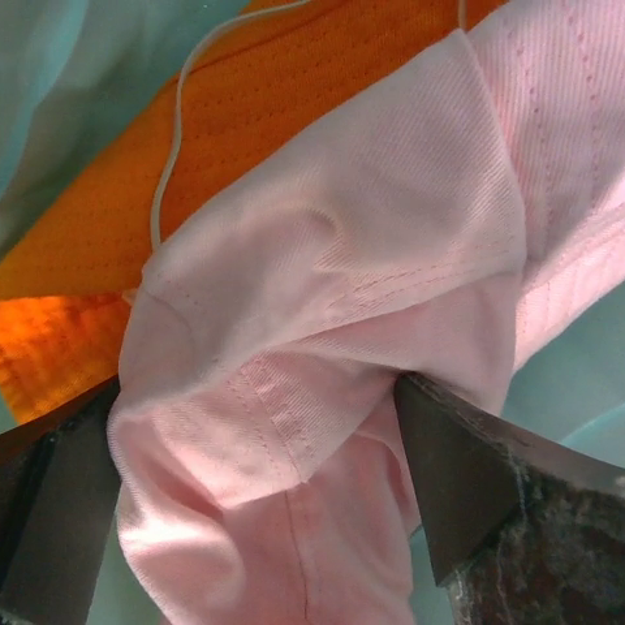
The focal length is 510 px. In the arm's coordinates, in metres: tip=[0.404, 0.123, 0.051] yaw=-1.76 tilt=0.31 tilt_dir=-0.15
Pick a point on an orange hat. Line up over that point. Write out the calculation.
Orange hat: pixel (279, 117)
Going straight down, the gripper lands at: (266, 381)
Gap right in the picture ≈ 0.003 m
Gap up in the picture ≈ 0.070 m
Picture right, in the arm's axes = (cos(yaw), sin(yaw)) = (cos(-1.76), sin(-1.76)) = (-0.188, -0.982)
Picture up, in the arm's axes = (-sin(yaw), cos(yaw)) = (0.982, -0.188)
Move = gap right × picture right + gap up × picture up = 0.003 × (-0.188, -0.982) + 0.070 × (0.982, -0.188) = (0.068, -0.016) m
New position = tip + move = (0.404, 0.123) + (0.068, -0.016) = (0.472, 0.107) m
Distance to move = √(0.068² + (-0.016)²) = 0.070 m
Already lined up (within 0.02 m)? 0.070 ≥ 0.02, so no
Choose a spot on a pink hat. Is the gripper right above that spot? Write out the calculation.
Pink hat: pixel (253, 399)
Going straight down, the gripper lands at: (266, 381)
Gap right in the picture ≈ -0.003 m
Gap up in the picture ≈ 0.015 m, ignoring height (the point only appears below the landing spot because of the viewpoint)
Picture right, in the arm's axes = (cos(yaw), sin(yaw)) = (cos(-1.76), sin(-1.76)) = (-0.188, -0.982)
Picture up, in the arm's axes = (-sin(yaw), cos(yaw)) = (0.982, -0.188)
Move = gap right × picture right + gap up × picture up = -0.003 × (-0.188, -0.982) + 0.015 × (0.982, -0.188) = (0.015, 0.000) m
New position = tip + move = (0.404, 0.123) + (0.015, 0.000) = (0.419, 0.123) m
Distance to move = √(0.015² + 0.000²) = 0.015 m
Lined up (within 0.02 m)? 0.015 < 0.02, so yes
